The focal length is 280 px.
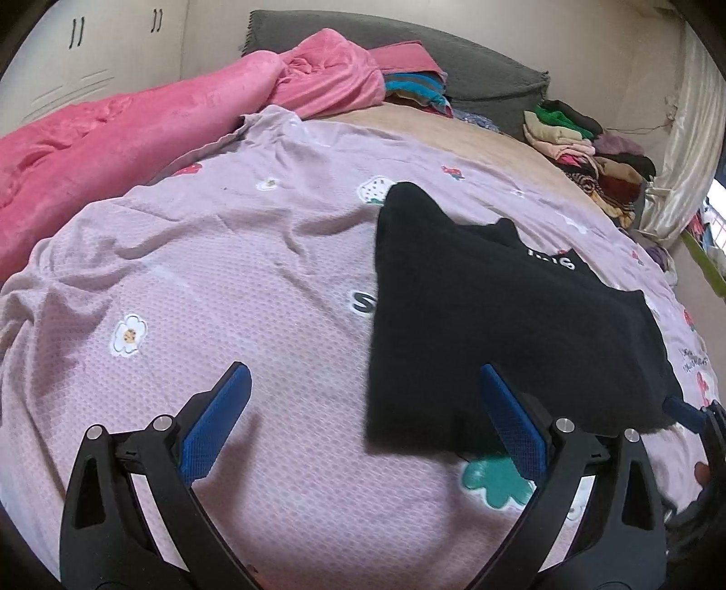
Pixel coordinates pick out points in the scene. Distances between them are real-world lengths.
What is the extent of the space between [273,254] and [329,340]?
0.083m

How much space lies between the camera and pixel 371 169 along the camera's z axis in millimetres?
346

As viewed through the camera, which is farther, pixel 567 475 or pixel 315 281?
pixel 315 281

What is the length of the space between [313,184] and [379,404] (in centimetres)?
27.2

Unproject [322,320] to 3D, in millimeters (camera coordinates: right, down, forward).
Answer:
(-27, 21, 183)

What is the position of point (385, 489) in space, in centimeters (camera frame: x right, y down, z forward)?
(1.1, 10.2, 11.5)

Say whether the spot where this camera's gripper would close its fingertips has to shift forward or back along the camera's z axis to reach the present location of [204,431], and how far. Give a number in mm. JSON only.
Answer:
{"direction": "back", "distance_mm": 63}

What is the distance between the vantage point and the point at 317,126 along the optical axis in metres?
0.518

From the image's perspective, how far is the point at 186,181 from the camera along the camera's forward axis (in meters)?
0.288

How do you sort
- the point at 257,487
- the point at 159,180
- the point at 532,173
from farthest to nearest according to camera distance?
the point at 532,173 → the point at 159,180 → the point at 257,487

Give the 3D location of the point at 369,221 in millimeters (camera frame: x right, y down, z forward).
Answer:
(7, -65, 265)

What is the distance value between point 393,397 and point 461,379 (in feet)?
0.139

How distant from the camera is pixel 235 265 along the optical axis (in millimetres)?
198

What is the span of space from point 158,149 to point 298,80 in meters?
0.637

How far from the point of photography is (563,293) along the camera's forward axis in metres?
0.234

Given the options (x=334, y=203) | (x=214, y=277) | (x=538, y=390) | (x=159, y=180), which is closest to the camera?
(x=538, y=390)

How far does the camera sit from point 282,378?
0.489 feet

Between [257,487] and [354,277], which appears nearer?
[257,487]

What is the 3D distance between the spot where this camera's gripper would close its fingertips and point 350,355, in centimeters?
4.1

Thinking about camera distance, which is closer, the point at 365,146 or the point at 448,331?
the point at 448,331

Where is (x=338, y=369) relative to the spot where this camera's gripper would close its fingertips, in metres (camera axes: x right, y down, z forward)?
(-0.014, 0.013, 0.031)

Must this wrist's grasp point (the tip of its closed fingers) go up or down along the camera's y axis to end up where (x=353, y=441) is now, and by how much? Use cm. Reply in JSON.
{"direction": "down", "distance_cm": 4.6}

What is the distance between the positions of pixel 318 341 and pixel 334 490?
0.091 m

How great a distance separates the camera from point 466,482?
12.2 cm

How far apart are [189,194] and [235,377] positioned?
266 mm

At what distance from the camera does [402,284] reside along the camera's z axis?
0.192 meters

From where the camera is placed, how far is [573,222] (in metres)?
0.477
